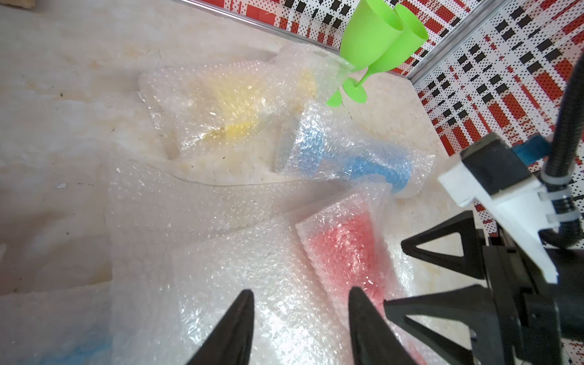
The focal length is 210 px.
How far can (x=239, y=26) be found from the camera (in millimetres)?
417

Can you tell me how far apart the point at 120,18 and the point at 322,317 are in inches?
18.48

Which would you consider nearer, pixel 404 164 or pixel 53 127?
pixel 53 127

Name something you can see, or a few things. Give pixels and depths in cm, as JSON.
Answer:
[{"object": "red goblet", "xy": [345, 244], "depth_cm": 26.3}, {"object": "green goblets", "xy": [372, 38], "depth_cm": 33.1}, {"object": "yellow goblet", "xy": [235, 114], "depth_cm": 23.7}]

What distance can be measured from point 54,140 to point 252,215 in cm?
21.1

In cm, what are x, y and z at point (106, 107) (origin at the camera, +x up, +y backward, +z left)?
(8.2, -25.6, 21.5)

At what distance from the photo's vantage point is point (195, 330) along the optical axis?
0.690 feet

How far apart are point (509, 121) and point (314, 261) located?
0.657 m

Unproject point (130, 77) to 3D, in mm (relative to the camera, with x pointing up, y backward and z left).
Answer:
(126, -282, 207)

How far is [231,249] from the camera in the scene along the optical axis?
0.828 feet

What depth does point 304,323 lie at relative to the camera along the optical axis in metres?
0.253

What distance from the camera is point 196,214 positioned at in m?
0.253

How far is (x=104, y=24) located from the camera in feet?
0.966

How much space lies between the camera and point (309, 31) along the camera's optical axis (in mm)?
549

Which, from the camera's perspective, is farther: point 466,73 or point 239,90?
point 466,73

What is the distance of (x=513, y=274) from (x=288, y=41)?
1.670 ft

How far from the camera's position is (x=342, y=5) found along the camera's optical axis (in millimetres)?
511

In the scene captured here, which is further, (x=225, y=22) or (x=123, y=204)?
(x=225, y=22)
